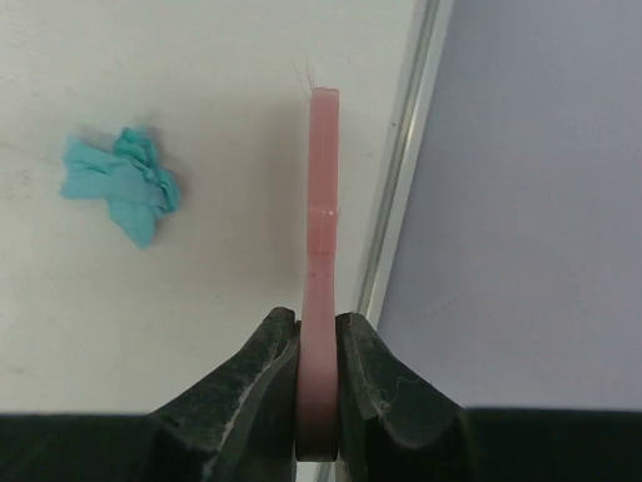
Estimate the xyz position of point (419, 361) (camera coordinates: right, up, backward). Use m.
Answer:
(0.065, -0.078, -0.353)

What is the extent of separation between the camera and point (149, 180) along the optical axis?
24.0 cm

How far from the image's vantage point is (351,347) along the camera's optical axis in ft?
0.348

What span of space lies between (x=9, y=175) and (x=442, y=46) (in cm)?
24.4

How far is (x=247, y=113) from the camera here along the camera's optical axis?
0.883ft

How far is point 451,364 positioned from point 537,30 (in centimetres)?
19.5

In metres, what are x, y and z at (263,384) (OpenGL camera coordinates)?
(-0.009, -0.023, -0.086)

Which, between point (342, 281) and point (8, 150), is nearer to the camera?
point (8, 150)

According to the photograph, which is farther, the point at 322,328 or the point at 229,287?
the point at 229,287

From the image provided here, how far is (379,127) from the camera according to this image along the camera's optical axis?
305mm

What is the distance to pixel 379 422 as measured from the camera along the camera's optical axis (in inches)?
2.66

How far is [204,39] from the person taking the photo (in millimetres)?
251

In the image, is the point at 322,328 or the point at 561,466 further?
the point at 322,328

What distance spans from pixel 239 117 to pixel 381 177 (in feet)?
0.301

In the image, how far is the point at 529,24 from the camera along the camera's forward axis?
292mm

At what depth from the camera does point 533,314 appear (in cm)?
28.0

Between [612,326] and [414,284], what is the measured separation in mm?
136

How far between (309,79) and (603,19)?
144 millimetres

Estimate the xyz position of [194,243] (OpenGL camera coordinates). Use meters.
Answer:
(-0.063, -0.001, -0.274)

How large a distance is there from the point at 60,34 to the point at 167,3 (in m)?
0.047

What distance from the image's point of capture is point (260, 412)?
0.248 ft

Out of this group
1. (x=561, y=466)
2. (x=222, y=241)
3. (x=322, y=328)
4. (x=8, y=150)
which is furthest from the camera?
(x=222, y=241)

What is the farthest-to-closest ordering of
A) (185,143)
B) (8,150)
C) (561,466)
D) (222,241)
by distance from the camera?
(222,241)
(185,143)
(8,150)
(561,466)
